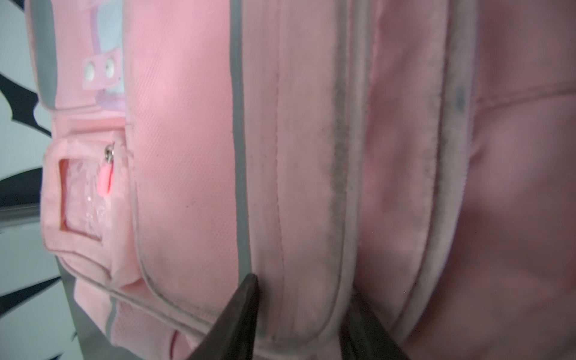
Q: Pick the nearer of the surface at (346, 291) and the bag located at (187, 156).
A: That's the surface at (346, 291).
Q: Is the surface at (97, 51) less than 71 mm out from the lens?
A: no
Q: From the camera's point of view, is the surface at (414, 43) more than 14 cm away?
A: no
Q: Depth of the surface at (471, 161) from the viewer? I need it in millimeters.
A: 71 mm.
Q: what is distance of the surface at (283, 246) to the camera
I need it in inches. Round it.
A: 4 in.
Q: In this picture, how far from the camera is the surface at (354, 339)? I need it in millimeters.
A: 61 mm, roughly.
